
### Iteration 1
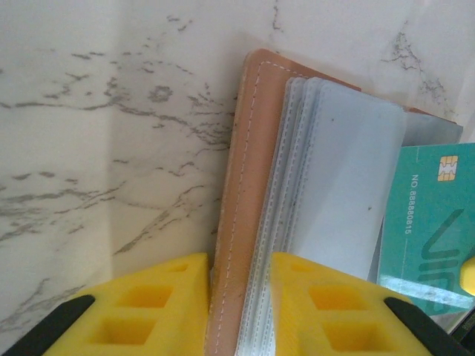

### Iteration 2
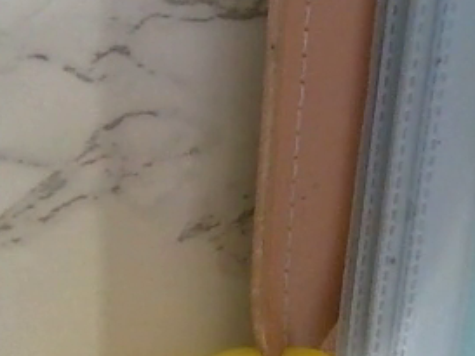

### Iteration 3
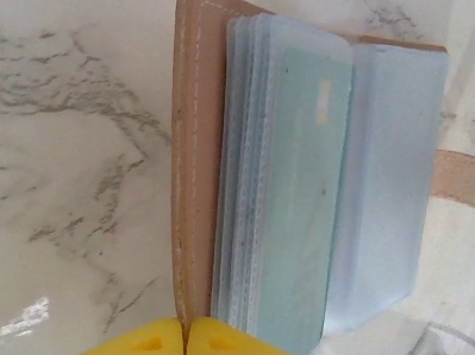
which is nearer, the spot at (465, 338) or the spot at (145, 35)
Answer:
the spot at (145, 35)
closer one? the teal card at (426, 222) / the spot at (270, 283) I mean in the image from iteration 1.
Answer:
the spot at (270, 283)
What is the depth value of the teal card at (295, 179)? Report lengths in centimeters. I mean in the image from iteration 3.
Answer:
11.3cm
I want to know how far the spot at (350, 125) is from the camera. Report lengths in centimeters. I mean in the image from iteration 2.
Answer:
8.7cm
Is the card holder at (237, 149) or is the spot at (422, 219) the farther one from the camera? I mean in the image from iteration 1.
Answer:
the spot at (422, 219)
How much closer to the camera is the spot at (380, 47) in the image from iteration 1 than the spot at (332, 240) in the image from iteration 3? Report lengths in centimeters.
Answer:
3.4cm
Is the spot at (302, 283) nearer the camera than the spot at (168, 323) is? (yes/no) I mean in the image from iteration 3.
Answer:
no
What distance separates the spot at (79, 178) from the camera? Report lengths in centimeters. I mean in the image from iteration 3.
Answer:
9.9cm
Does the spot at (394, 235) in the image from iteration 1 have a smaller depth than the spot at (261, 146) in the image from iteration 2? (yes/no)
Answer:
no
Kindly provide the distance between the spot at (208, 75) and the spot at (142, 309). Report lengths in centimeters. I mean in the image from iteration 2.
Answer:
2.9cm
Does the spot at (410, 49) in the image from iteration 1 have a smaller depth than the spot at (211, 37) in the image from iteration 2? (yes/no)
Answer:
no
